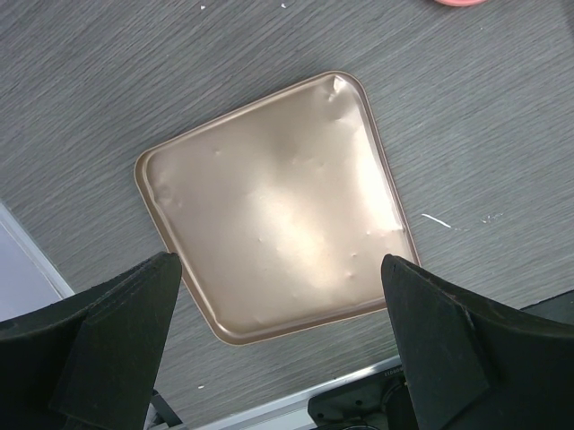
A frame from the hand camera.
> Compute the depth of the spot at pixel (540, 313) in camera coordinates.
approx. 27.8cm
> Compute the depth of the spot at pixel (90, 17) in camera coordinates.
approx. 25.0cm
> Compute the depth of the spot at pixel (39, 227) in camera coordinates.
approx. 31.3cm
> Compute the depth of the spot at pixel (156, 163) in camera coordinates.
approx. 27.9cm
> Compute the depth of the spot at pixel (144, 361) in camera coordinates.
approx. 11.2cm
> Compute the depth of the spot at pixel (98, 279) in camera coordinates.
approx. 32.4cm
